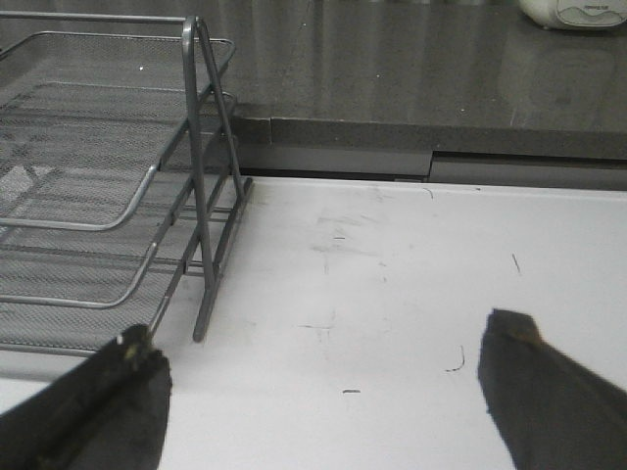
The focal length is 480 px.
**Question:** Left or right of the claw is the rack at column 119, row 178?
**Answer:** Left, no doubt.

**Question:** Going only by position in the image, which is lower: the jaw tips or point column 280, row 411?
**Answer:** In the image, point column 280, row 411 appears lower than the jaw tips.

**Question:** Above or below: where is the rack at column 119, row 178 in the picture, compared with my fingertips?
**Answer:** In the picture, the rack at column 119, row 178 is above the fingertips.

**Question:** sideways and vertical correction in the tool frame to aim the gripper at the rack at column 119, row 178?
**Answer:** It's 166 mm left and 37 mm down in the gripper's frame.

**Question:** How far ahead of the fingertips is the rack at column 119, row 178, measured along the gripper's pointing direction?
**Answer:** 296 mm forward.

